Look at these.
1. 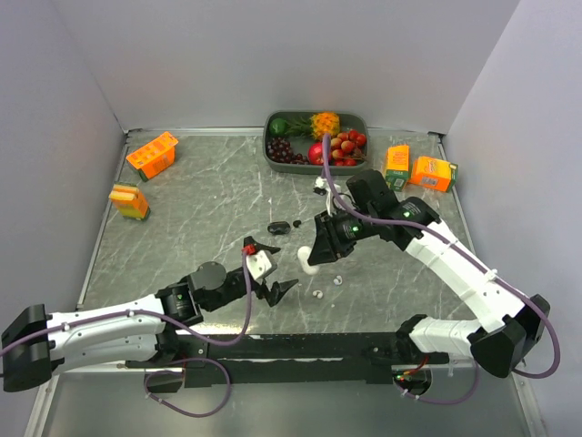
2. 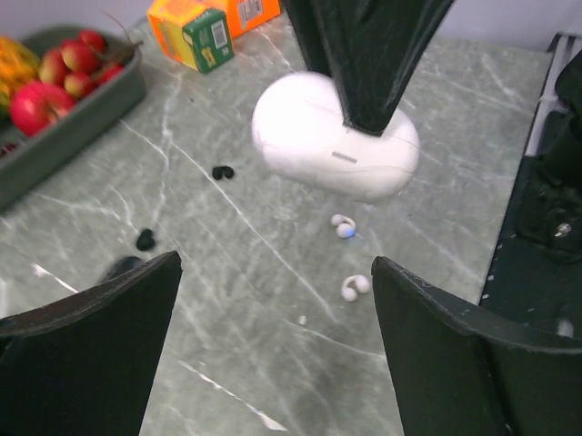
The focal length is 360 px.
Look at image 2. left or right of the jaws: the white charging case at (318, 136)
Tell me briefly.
I'd say right.
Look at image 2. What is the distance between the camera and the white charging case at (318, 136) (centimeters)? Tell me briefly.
It's 12.3 cm away.
